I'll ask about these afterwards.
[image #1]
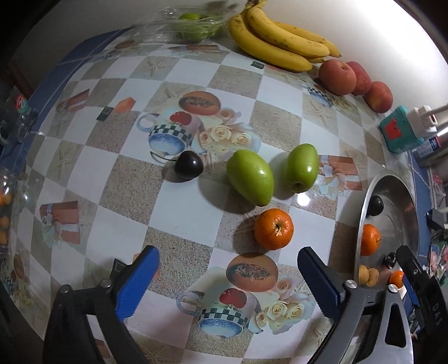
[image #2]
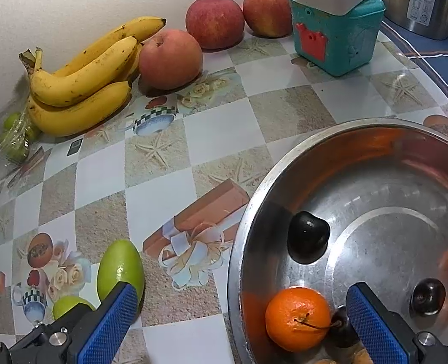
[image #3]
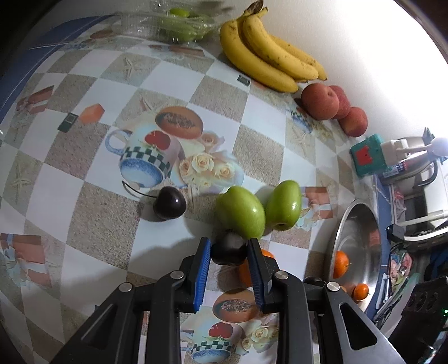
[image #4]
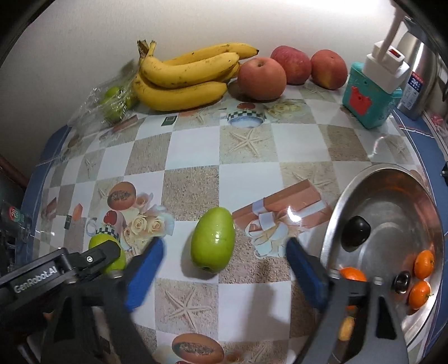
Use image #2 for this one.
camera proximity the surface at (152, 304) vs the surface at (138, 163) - The surface at (152, 304).
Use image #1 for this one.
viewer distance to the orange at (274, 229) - 0.137 metres.
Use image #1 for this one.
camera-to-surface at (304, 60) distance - 0.200 metres.
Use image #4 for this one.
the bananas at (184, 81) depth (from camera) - 0.205 metres.
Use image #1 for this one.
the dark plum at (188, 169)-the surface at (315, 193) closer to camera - The dark plum at (188, 169).
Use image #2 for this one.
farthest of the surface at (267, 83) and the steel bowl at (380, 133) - The surface at (267, 83).
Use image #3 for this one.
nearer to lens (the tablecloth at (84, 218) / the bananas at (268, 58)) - The tablecloth.
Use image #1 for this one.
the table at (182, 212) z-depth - 0.159 metres.
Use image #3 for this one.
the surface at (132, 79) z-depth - 0.149 metres.
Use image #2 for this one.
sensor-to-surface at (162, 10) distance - 0.310 metres.
